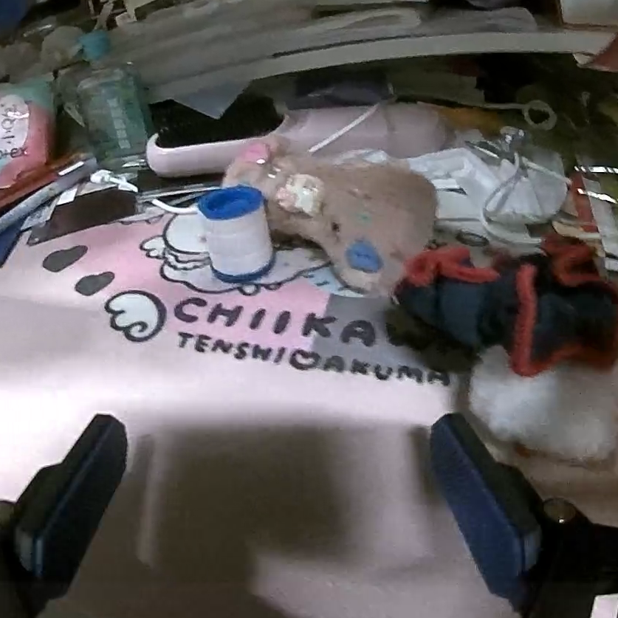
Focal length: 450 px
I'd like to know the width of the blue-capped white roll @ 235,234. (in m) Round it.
My estimate is 0.03 m.
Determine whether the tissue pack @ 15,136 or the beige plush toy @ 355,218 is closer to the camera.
Looks like the beige plush toy.
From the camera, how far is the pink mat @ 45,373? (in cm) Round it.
17 cm.
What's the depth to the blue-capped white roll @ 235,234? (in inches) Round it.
Roughly 7 in from the viewpoint.
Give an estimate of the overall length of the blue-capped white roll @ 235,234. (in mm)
Best guess, 44 mm.
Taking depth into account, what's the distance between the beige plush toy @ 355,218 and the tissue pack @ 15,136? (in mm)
approx 297 mm
